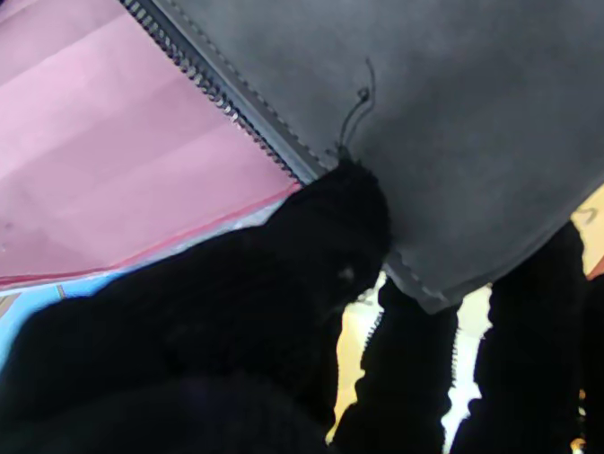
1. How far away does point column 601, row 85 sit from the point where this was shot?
9.7cm
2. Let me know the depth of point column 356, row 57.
12.1cm
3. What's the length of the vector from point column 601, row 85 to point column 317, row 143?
6.6cm
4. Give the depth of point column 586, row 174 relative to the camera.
10.1cm
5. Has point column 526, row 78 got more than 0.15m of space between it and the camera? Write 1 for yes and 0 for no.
0
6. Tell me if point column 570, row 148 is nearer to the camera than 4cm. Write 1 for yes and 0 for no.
0
